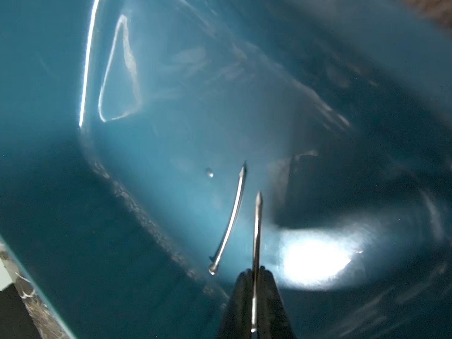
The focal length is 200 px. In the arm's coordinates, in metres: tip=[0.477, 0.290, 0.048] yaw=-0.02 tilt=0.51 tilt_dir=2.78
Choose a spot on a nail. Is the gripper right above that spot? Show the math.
Nail: at (257, 226)
Spot straight below the gripper: (272, 247)
Offset right in the image ≈ -0.009 m
Offset up in the image ≈ 0.010 m
Image right, in the arm's axes = (cos(yaw), sin(yaw)) = (cos(-0.02), sin(-0.02)) = (1.000, -0.020)
Image up, in the arm's axes = (-sin(yaw), cos(yaw)) = (0.020, 1.000)
Move = offset right · image right + offset up · image up = -0.009 · (1.000, -0.020) + 0.010 · (0.020, 1.000) = (-0.009, 0.010) m
Goal = tip + move = (0.477, 0.290) + (-0.009, 0.010) = (0.468, 0.300) m
Distance to move = √((-0.009)² + 0.010²) = 0.013 m
Lined up (within 0.02 m)? 0.013 < 0.02, so yes
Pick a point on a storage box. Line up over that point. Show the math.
Storage box: at (152, 132)
Spot straight below the gripper: (272, 247)
Offset right in the image ≈ -0.082 m
Offset up in the image ≈ 0.054 m
Image right, in the arm's axes = (cos(yaw), sin(yaw)) = (cos(-0.02), sin(-0.02)) = (1.000, -0.020)
Image up, in the arm's axes = (-sin(yaw), cos(yaw)) = (0.020, 1.000)
Move = offset right · image right + offset up · image up = -0.082 · (1.000, -0.020) + 0.054 · (0.020, 1.000) = (-0.081, 0.056) m
Goal = tip + move = (0.477, 0.290) + (-0.081, 0.056) = (0.396, 0.346) m
Distance to move = √((-0.081)² + 0.056²) = 0.098 m
Lined up before moving (within 0.02 m)? 0.098 ≥ 0.02, so no
